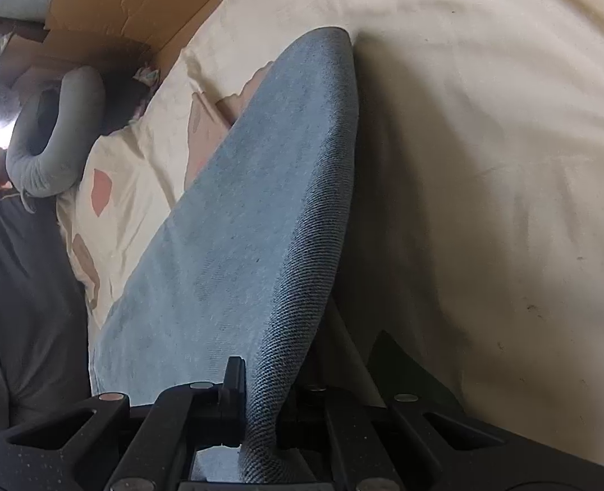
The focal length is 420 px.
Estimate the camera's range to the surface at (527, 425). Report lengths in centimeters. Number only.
13.4

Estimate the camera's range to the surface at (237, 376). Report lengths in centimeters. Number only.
11.0

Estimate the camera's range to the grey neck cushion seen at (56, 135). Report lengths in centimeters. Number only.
65.5

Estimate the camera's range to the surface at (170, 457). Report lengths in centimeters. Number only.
6.2

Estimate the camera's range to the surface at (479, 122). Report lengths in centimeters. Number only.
17.0

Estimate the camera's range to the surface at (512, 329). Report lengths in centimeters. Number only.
14.7

